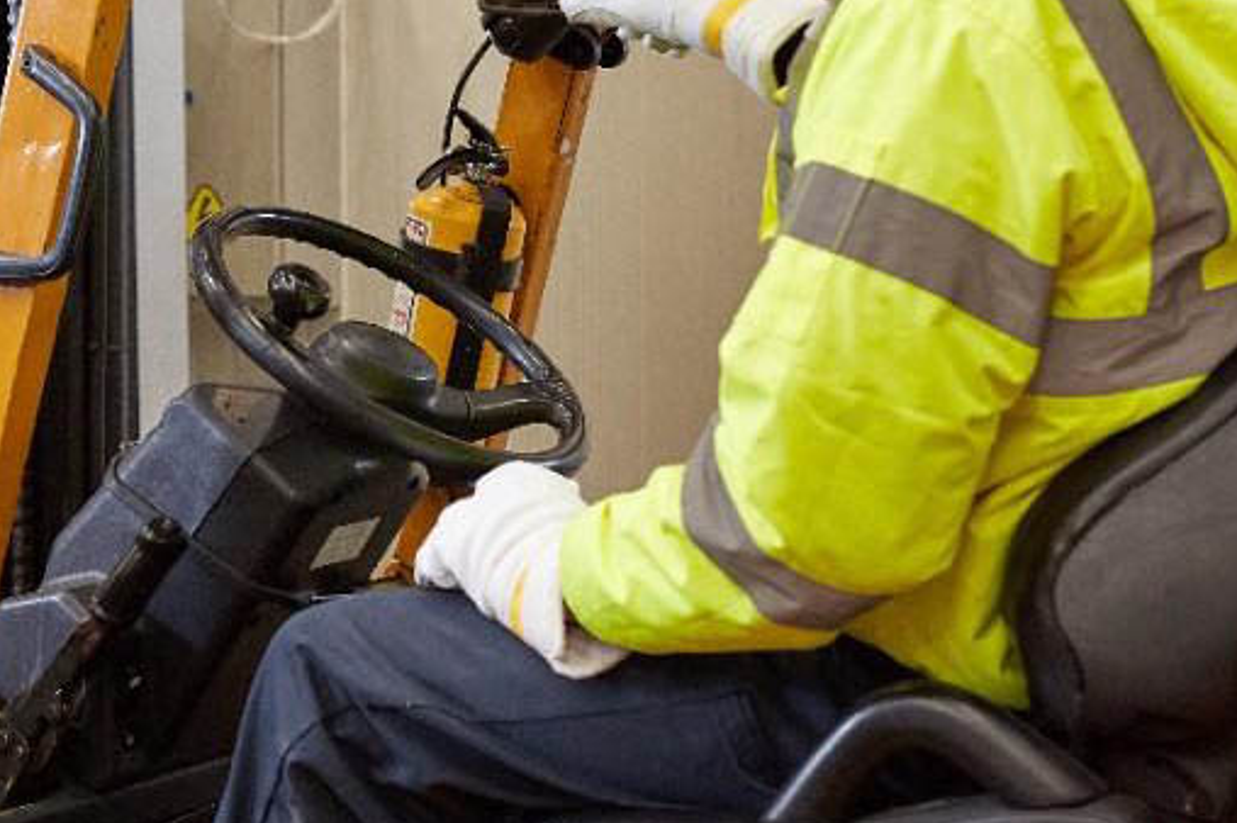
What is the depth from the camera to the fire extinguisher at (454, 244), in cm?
336.9
